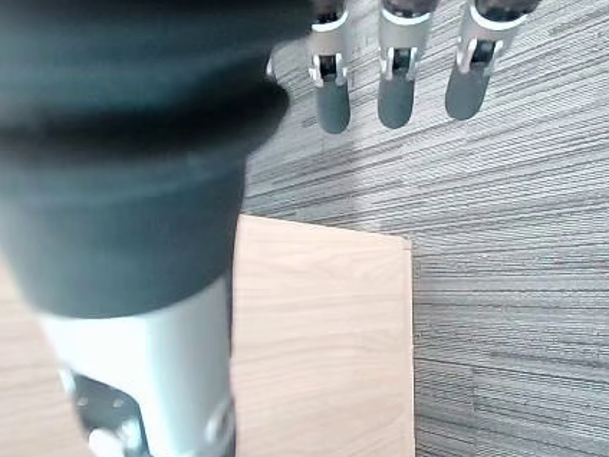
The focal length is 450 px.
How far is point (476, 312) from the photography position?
67.9 centimetres

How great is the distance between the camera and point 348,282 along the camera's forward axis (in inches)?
26.47

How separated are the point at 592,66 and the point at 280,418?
0.613 m

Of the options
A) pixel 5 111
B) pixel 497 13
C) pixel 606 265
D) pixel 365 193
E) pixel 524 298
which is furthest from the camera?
pixel 365 193

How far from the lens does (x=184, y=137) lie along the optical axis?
5.7cm

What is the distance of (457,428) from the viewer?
0.678m

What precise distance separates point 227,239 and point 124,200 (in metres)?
0.019

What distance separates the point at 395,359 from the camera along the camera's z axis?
72.1cm

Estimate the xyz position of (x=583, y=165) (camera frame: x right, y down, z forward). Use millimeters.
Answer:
(364, -81, 593)

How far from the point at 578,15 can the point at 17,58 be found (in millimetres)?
750

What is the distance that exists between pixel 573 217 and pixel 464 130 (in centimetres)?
22.2

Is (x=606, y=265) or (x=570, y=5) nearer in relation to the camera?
(x=606, y=265)

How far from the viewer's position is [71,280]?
6.3 cm

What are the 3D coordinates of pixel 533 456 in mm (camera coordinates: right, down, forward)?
(304, 302, 593)

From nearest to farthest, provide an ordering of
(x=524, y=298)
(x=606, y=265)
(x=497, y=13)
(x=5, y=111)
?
1. (x=5, y=111)
2. (x=497, y=13)
3. (x=606, y=265)
4. (x=524, y=298)

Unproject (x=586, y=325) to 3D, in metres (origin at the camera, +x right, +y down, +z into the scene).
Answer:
(0.355, 0.122, 0.566)

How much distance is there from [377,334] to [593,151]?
15.23 inches

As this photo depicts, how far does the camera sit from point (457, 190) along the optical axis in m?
0.730

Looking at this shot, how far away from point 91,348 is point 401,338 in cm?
71.3

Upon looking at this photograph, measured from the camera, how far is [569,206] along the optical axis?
60.0 centimetres

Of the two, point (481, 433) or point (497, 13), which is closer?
point (497, 13)

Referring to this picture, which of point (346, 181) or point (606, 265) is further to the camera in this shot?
point (346, 181)

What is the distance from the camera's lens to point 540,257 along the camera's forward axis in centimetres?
61.8
